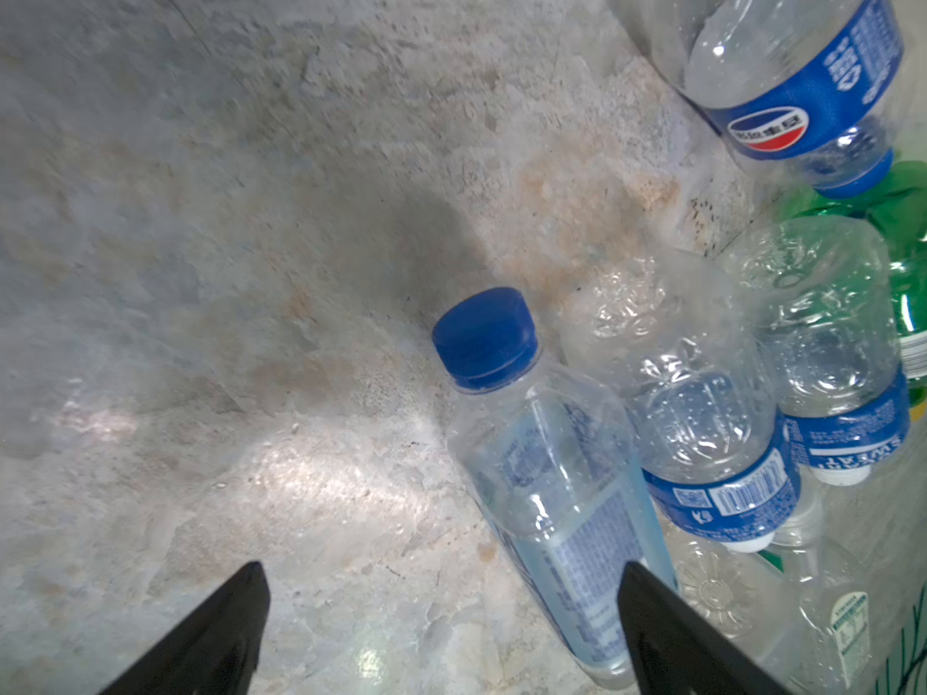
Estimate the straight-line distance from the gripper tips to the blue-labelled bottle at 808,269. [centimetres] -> 20.9
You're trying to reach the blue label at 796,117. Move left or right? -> right
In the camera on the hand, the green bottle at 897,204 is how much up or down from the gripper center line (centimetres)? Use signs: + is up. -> 6.6
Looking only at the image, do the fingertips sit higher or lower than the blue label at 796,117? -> lower
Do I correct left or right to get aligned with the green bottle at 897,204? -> right
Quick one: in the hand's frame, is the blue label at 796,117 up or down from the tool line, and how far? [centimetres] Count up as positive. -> 9.8
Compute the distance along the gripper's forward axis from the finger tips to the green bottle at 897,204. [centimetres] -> 13.8
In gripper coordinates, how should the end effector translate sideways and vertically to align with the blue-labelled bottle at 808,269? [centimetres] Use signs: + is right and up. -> 17.1, 4.2
